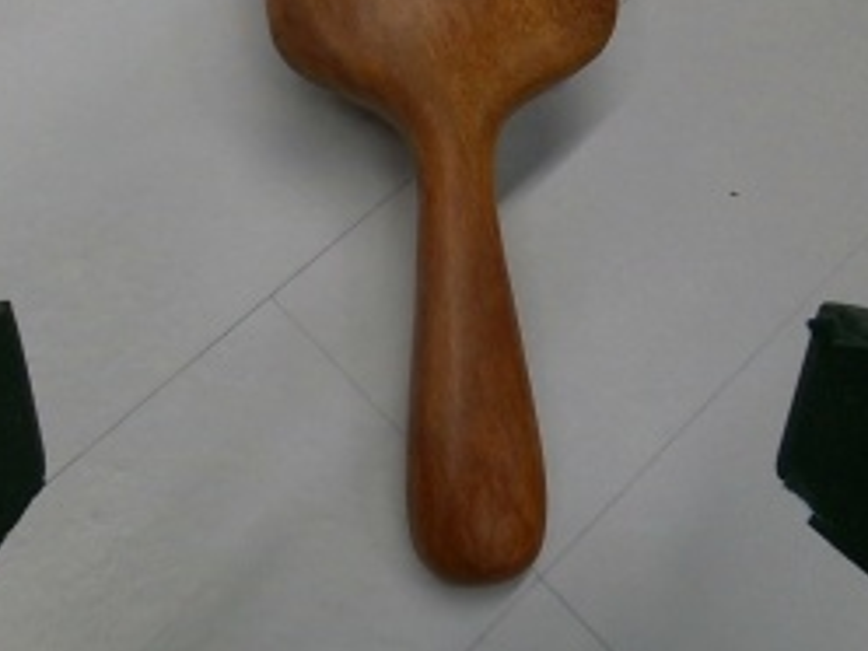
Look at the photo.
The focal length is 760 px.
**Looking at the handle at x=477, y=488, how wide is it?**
approximately 2.4 cm

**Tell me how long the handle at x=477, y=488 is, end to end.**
approximately 9.8 cm

